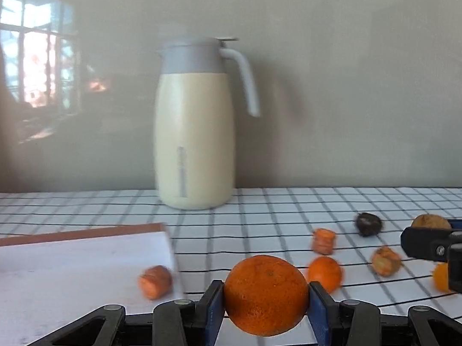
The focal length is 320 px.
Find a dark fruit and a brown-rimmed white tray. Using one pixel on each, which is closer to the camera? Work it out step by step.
Dark fruit: pixel (368, 224), depth: about 43.2 cm
Brown-rimmed white tray: pixel (32, 258), depth: about 30.2 cm
Depths: 30.2 < 43.2
Closer: brown-rimmed white tray
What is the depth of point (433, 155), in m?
0.682
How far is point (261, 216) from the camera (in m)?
0.500
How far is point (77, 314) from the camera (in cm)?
25.6
